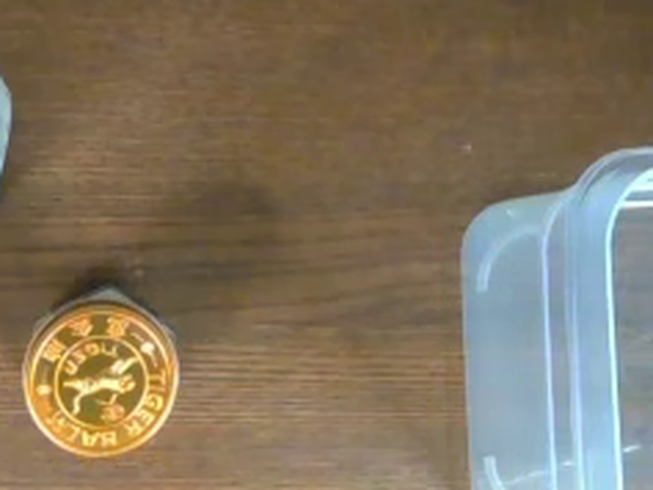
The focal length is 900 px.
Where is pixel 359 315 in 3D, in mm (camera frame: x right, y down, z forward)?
(10, 23, 299)

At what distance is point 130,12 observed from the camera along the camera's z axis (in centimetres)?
28.0

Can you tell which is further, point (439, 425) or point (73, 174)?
point (439, 425)

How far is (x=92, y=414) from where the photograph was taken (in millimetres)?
228

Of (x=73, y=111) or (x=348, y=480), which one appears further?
(x=348, y=480)

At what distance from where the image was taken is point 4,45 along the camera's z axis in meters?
0.27

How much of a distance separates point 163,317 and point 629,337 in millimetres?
161

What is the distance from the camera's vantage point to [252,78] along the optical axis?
29.0 centimetres

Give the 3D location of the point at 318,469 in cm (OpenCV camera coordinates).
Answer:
(-0.4, 7.2, 29.6)

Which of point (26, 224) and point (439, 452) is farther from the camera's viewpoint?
point (439, 452)

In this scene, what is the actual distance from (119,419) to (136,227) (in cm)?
7.2

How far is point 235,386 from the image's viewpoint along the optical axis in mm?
289

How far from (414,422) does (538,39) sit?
138mm

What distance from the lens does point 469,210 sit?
1.013 ft

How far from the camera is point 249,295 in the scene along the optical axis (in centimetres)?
29.0

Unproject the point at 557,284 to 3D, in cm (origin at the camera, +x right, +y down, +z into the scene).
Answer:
(5.3, 0.9, 21.5)

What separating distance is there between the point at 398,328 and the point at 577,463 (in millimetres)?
102

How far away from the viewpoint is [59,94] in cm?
27.5

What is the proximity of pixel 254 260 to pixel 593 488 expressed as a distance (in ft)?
0.42

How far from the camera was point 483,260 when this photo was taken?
31.0 centimetres

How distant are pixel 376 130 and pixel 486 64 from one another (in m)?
0.05
